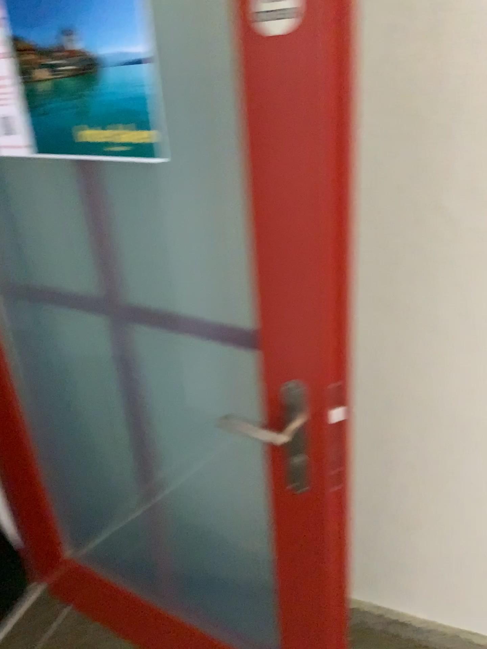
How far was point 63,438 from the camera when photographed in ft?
4.92

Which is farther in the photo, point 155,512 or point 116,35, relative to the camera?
point 155,512

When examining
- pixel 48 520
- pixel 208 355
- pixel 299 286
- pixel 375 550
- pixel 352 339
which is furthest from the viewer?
pixel 48 520

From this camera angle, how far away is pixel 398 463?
139cm

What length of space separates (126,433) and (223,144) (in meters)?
0.68

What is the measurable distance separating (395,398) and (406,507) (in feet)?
1.11

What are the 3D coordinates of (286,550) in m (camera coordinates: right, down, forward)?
(0.09, 0.45, 1.05)

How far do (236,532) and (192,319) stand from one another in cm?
51

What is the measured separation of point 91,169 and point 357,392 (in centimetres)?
80

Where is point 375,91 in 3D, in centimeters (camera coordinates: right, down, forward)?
(25, -43, 102)

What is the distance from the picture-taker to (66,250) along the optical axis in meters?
1.12

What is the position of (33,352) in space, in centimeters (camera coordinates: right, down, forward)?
(-54, 9, 140)

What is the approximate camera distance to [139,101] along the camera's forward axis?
0.88 m

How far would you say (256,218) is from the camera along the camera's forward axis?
2.59ft

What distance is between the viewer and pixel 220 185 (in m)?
1.23

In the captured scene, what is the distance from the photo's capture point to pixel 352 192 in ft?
3.52

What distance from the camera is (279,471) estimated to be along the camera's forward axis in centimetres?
98

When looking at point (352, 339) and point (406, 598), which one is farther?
point (406, 598)

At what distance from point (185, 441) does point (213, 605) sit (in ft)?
1.81

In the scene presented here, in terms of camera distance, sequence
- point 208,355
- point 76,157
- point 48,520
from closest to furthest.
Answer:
point 76,157
point 208,355
point 48,520

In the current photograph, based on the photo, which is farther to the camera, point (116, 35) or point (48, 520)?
point (48, 520)

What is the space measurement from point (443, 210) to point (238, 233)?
0.44 metres

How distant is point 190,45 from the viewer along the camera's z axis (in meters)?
1.16
